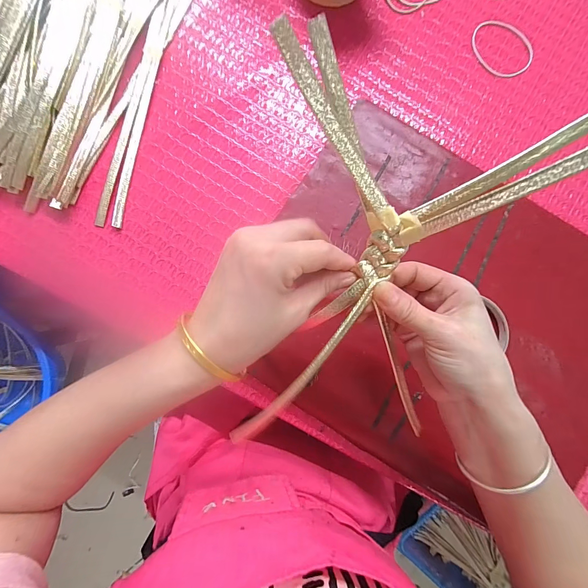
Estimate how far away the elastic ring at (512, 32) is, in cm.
34.5
